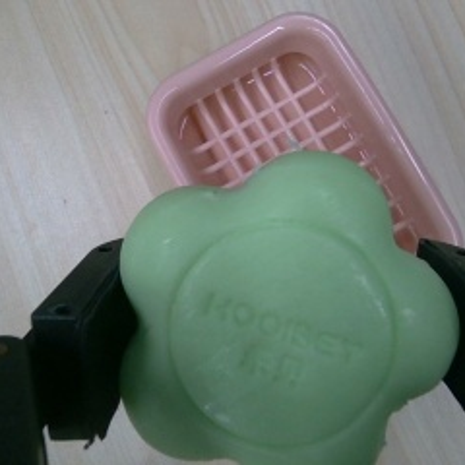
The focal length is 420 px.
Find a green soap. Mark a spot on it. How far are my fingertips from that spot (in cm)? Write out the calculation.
Where the fingertips would meet: pixel (269, 256), depth: about 11.2 cm
Green soap: pixel (297, 334), depth: about 6.8 cm
Ahead = object depth - fingertip depth = 6.8 - 11.2 = -4.4 cm
Right of the fingertips: about 0.1 cm
Down from the fingertips: about 1.0 cm
Distance = sqrt(ahead^2 + right^2 + down^2) = sqrt((-4.4)^2 + 0.1^2 + 1.0^2) = 4.5 cm
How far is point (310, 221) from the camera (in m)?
0.068
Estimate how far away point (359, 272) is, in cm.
6.7
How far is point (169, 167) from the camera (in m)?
0.160
